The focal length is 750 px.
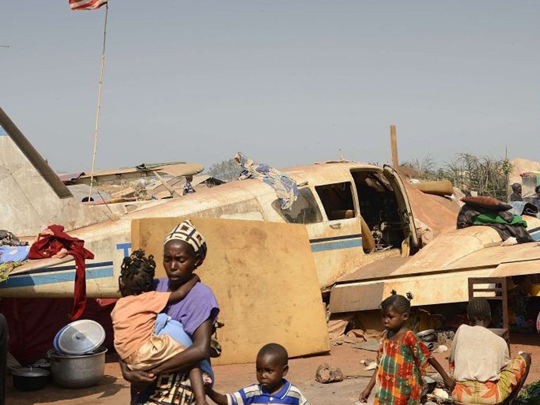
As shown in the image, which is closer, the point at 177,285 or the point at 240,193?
the point at 177,285

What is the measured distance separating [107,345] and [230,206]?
278cm

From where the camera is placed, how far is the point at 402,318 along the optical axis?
17.9 feet

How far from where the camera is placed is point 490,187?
30.2 metres

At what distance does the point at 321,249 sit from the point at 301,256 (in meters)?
0.74

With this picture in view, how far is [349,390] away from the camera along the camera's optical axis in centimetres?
860

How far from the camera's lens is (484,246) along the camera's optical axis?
11418mm

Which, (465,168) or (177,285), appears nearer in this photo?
(177,285)

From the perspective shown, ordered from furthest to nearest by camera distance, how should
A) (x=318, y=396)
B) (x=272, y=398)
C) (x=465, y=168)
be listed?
1. (x=465, y=168)
2. (x=318, y=396)
3. (x=272, y=398)

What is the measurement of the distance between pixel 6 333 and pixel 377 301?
8193mm

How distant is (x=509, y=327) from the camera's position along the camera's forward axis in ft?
37.2

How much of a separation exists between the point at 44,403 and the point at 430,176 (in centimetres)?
2369

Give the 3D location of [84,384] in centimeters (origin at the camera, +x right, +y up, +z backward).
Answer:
(-226, -222, -909)

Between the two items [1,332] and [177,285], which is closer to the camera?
[1,332]

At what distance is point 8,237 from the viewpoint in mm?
9876

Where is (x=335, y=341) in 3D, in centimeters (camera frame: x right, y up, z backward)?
(99, -208, -1118)

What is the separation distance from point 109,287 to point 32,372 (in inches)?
60.0

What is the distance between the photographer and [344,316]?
11.7 meters

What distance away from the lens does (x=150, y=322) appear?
3975 mm

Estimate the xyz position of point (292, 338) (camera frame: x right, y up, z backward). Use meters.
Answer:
(0.32, -1.91, -10.45)

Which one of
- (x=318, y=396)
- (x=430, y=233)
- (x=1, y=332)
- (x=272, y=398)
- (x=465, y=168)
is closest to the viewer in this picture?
(x=1, y=332)

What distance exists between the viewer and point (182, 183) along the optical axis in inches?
938

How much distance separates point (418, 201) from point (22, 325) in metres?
7.34
